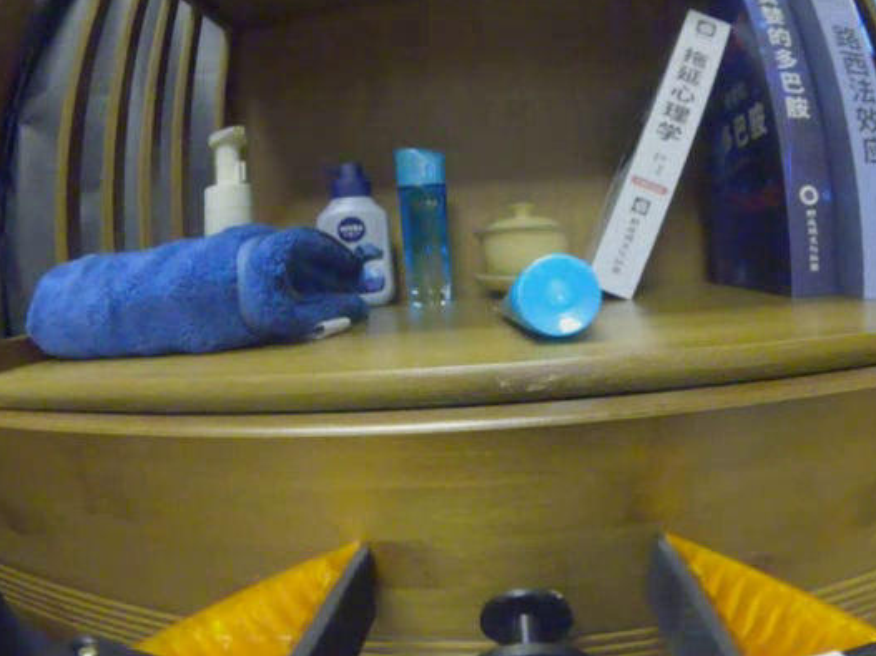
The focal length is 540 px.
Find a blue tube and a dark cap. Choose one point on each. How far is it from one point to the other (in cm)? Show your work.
Blue tube: pixel (552, 296), depth ≈ 19.4 cm
Dark cap: pixel (349, 180), depth ≈ 42.6 cm
Offset in the image plane ≈ 20.7 cm
Depth offset = 42.6 - 19.4 = 23.2 cm
Total distance = √(offset in the image plane² + depth offset²) = √(20.7² + 23.2²) = 31.1 cm
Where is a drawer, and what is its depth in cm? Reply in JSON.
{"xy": [183, 509], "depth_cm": 14.4}
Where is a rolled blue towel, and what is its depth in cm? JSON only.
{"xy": [183, 296], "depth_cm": 21.0}
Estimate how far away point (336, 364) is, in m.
0.181
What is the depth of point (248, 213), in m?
0.402
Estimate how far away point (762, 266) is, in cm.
34.8
